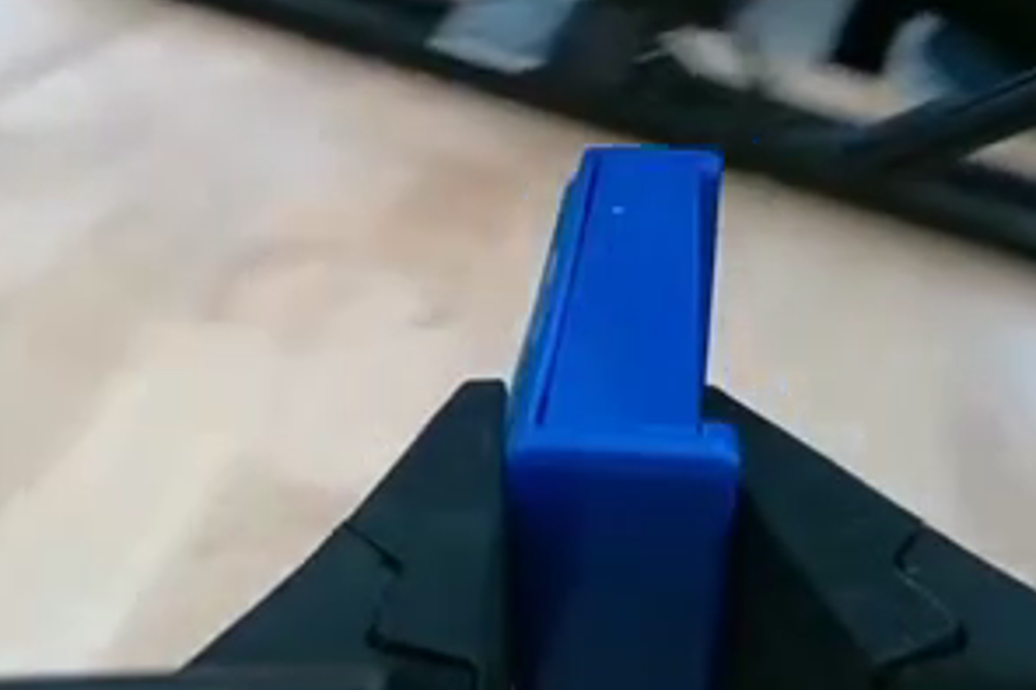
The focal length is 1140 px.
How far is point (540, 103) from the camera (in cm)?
56.8
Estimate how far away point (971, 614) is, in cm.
6.2
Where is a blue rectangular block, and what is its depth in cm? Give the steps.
Position in the image: (617, 457)
Edge pixels: (509, 472), (736, 472)
Apparent size = 736 - 509 = 227 px
Real size: about 1.6 cm
Distance from the camera = focal length * real size / apparent size = 1140 * 1.6 / 227 = 8.0 cm
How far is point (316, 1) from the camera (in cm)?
58.7
